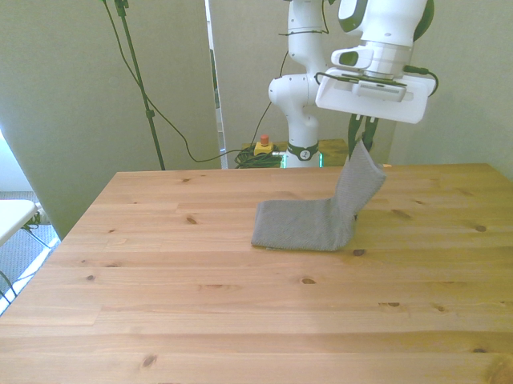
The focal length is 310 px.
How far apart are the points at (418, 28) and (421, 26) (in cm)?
0.5
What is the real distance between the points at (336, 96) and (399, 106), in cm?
11.5
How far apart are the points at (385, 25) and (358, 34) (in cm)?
10.2
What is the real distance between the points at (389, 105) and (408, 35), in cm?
11.6
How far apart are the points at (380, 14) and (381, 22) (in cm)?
1.2
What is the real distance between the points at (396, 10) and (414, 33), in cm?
13.7
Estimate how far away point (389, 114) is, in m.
0.583
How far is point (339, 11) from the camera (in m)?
0.602
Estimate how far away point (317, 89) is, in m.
0.588
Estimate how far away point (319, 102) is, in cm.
59.9
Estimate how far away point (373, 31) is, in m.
0.520
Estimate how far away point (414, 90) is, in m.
0.558
